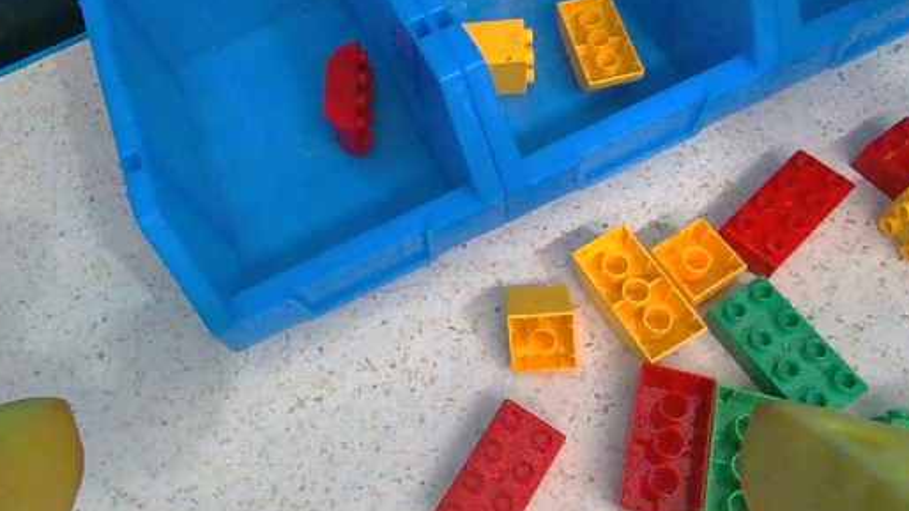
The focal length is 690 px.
From the viewpoint of someone facing the lens, which side is the red lego near (480, 510) on when compared to the yellow lego near (646, 310), right or left? Answer: right
Which direction, left or right, in the image should the yellow lego near (646, 310) be carried to place it onto the red lego near (480, 510)? Answer: left
If a horizontal line sweeps up the photo from its bottom edge, which would it touch first, the yellow brick near (540, 310) or the red lego near (480, 510)? Answer: the red lego
